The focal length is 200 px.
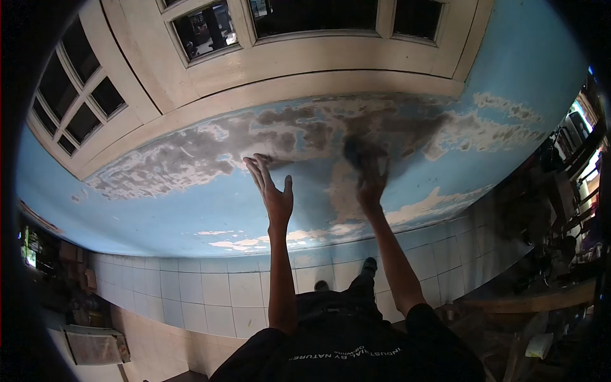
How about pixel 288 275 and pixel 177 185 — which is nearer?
pixel 288 275

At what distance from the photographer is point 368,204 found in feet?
1.616

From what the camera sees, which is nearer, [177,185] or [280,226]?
[280,226]

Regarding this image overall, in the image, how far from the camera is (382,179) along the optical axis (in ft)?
1.606

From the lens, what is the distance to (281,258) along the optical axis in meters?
0.425

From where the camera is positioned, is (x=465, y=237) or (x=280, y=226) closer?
(x=280, y=226)

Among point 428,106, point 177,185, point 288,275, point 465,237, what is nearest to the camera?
point 428,106

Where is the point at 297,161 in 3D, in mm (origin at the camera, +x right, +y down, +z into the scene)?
(-45, -83, 472)

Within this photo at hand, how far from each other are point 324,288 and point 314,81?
141.7 centimetres

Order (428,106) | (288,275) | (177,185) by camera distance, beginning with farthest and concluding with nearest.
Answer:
(177,185) > (288,275) > (428,106)

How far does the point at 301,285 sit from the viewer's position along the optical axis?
1.432 metres

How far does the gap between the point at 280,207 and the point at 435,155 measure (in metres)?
0.475

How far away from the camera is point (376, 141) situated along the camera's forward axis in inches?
16.95

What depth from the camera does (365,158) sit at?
0.451 meters

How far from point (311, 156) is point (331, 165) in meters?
0.069

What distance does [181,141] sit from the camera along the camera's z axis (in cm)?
32.7

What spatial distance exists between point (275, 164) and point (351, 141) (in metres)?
0.197

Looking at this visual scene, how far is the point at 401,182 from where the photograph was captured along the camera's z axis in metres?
0.667

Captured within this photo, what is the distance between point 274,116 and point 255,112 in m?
0.037

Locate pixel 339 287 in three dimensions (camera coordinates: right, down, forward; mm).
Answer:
(187, 736, 1437)

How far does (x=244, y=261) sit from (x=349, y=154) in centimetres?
147.8

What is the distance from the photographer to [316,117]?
349 millimetres

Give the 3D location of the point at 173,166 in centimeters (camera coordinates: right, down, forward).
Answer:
(-36.0, -7.3, 39.5)
